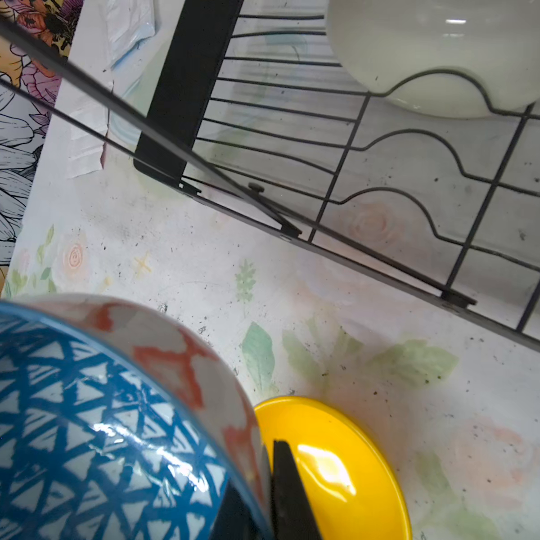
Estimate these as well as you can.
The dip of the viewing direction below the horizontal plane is 60 degrees.
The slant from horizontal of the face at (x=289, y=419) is 41 degrees.
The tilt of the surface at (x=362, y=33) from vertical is 5 degrees.
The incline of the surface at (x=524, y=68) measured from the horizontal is 62 degrees.
